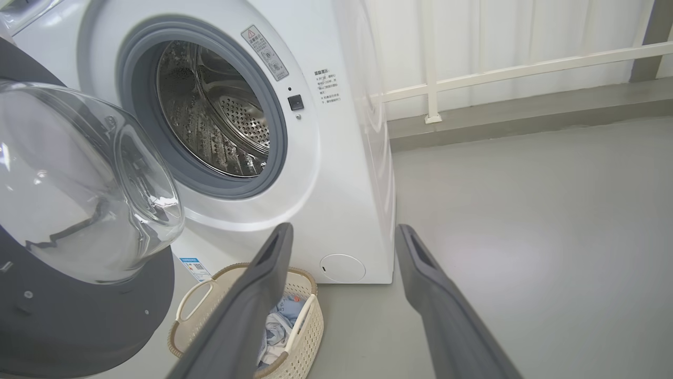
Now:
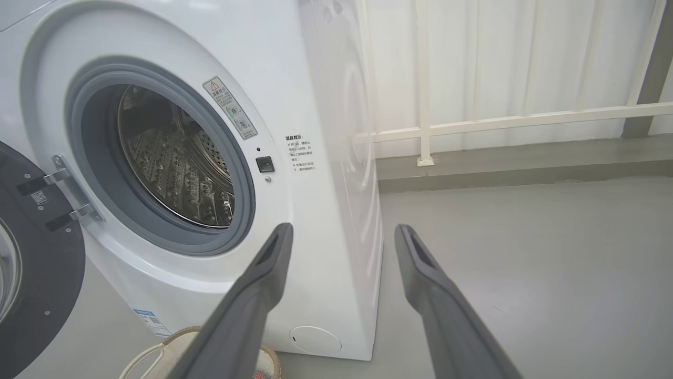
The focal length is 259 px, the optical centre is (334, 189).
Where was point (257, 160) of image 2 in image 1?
[289, 99]
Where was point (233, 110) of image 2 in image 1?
[267, 54]
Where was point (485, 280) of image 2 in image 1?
[493, 216]
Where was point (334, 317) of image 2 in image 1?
[360, 241]
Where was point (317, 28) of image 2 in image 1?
out of view
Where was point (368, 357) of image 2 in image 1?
[389, 280]
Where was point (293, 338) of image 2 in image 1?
[323, 268]
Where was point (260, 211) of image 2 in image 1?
[291, 149]
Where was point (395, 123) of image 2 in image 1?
[402, 83]
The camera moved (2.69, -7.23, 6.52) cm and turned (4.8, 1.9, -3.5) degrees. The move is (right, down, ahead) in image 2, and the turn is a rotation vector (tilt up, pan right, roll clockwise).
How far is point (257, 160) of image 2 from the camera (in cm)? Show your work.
Match in image 1: (289, 99)
Lens distortion: small
Corrected for the turn = (289, 99) rotated by (-4.8, -1.9, 3.5) degrees = (286, 119)
Disparity in y = 119 - 160 = -41 px
Pixels from centre = 119 - 189 = -70 px
Depth = (focal length · move down - pixels from centre · move ahead) / disparity = (259 · (-7.23) - (-70) · 6.52) / (-41) = (-1872.57 - (-456.4)) / (-41) = -1416.17 / (-41) = 34.5 cm
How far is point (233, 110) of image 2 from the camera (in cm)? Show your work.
Match in image 1: (267, 54)
Lens distortion: small
Corrected for the turn = (267, 54) rotated by (-4.8, -1.9, 3.5) degrees = (268, 76)
Disparity in x = 268 - 233 = 35 px
Pixels from centre = 268 - 334 = -66 px
Depth = (focal length · move right - pixels from centre · move ahead) / disparity = (259 · 2.69 - (-66) · 6.52) / 35 = (696.71 - (-430.32)) / 35 = 1127.03 / 35 = 32.2 cm
